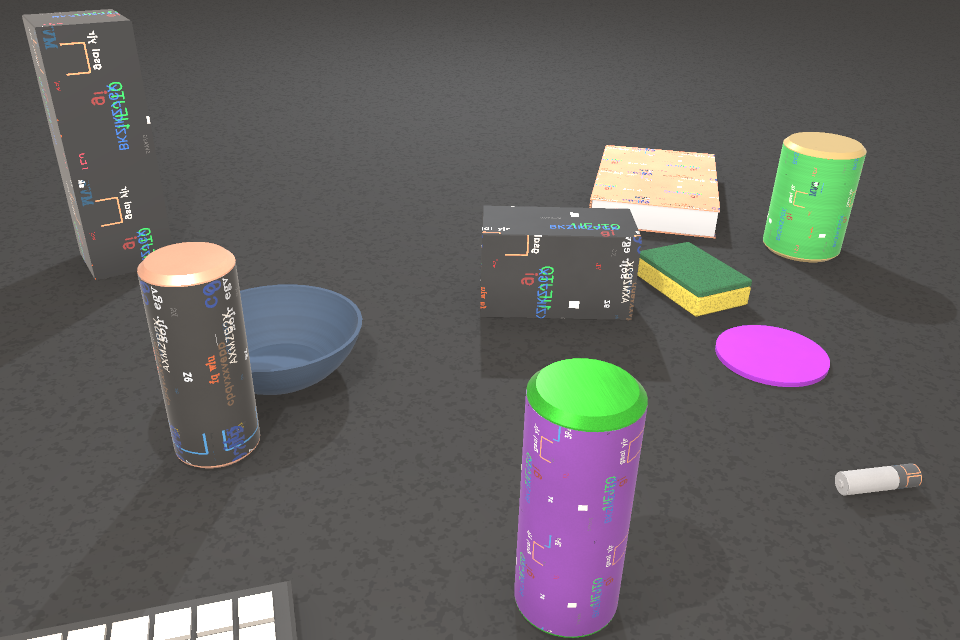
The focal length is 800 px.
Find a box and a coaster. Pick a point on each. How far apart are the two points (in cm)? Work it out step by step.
Box: at (101, 135), depth: about 67.1 cm
Coaster: at (772, 356), depth: about 62.3 cm
Gap in the image plane: about 57.3 cm
Depth gap = 67.1 - 62.3 = 4.8 cm
Straight-line distance = sqrt(gap in the image plane^2 + depth gap^2) = sqrt(57.3^2 + 4.8^2) = 57.5 cm
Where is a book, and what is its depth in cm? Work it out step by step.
Pixel: (660, 189)
Opposite edges: (594, 184), (718, 196)
Span in the image = sqrt((718 - 594)^2 + (196 - 184)^2) = 125 px
True span: about 13.1 cm
Distance from the camera = focal length * true span / span in the image = 800 * 13.1 / 125 = 83.8 cm
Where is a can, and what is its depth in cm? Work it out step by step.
Pixel: (201, 352)
Opposite edges: (181, 243), (226, 465)
Span in the image = sqrt((226 - 181)^2 + (465 - 243)^2) = 227 px
True span: about 13.8 cm
Distance from the camera = focal length * true span / span in the image = 800 * 13.8 / 227 = 48.6 cm
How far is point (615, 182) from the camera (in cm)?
88.6
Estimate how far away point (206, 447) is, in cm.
48.8
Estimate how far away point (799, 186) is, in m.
0.75
